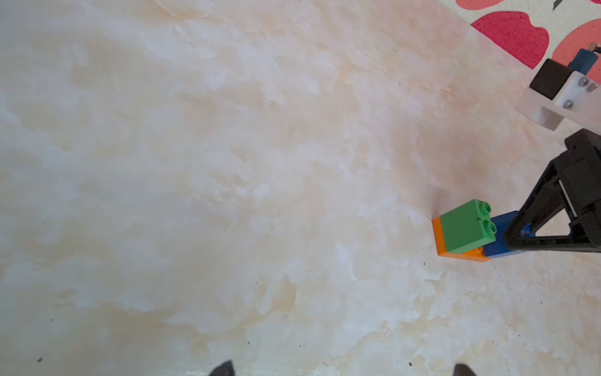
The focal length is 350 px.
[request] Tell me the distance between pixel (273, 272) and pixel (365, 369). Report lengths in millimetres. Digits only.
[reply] 84
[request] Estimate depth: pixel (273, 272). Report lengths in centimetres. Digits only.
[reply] 22.1
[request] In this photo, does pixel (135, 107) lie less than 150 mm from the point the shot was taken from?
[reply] No.
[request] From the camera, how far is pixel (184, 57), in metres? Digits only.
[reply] 0.252
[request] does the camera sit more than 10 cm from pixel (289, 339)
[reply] Yes.
